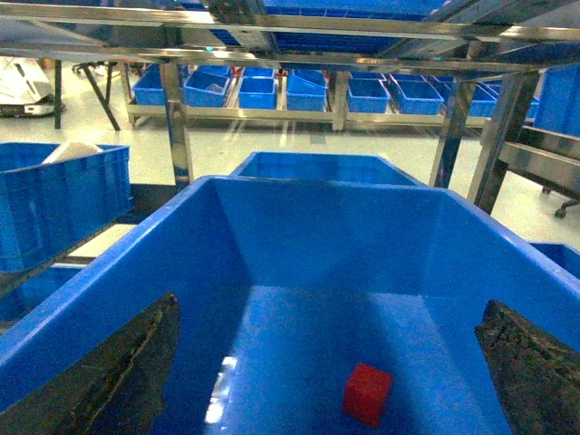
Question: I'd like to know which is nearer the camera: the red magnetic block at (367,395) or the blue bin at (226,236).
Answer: The red magnetic block

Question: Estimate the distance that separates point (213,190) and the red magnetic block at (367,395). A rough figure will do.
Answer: 33 centimetres

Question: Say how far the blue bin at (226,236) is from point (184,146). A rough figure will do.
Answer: 44 centimetres

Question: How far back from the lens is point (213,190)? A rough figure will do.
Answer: 51 centimetres

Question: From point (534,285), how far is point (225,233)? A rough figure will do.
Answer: 38 centimetres

